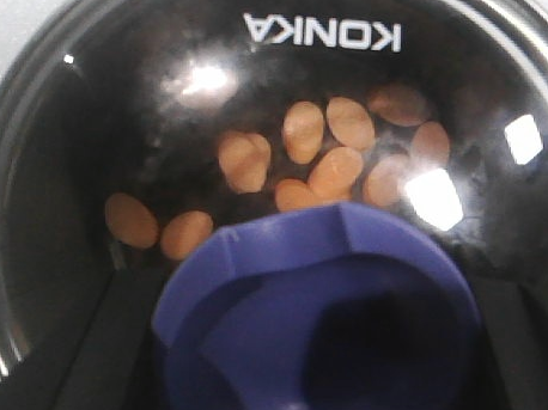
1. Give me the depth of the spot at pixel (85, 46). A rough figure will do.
15 centimetres
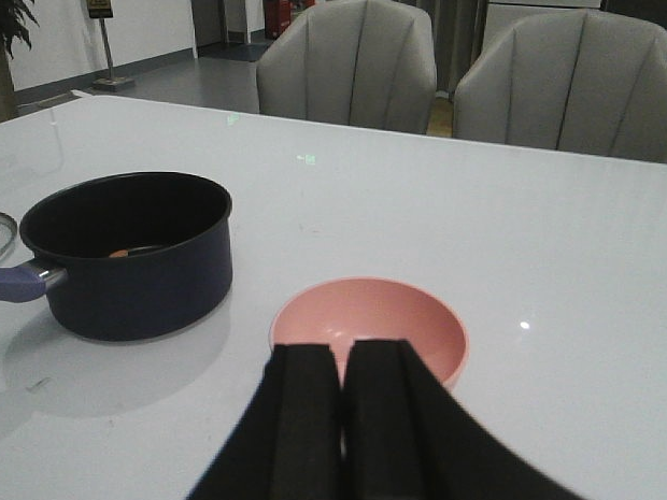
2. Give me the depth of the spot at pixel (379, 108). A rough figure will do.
138 centimetres
